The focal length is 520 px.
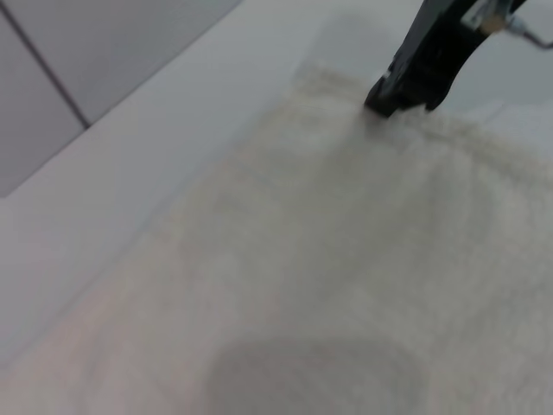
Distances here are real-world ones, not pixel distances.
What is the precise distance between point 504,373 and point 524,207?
0.327 feet

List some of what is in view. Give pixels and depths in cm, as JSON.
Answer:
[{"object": "towel", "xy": [346, 260], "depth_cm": 31.1}]

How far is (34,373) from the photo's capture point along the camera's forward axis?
31.1cm

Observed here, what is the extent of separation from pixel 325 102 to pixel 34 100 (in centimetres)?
20.4

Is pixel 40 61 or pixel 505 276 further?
pixel 40 61

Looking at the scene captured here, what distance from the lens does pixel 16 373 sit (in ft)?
1.030

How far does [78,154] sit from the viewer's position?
0.406m

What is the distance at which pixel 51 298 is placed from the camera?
339 mm

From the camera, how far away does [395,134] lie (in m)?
0.355

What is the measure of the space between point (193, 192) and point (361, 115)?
0.424ft

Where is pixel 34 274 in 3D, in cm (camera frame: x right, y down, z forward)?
(-15.6, 4.3, 35.2)

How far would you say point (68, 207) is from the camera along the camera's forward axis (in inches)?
14.91

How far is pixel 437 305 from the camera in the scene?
0.939ft

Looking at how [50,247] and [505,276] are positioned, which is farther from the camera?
[50,247]

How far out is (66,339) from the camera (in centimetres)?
32.0

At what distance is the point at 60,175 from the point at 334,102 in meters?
0.211

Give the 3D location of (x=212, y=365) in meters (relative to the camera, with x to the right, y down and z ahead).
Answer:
(-0.032, 0.086, 0.293)

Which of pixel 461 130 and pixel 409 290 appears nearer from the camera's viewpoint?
pixel 409 290
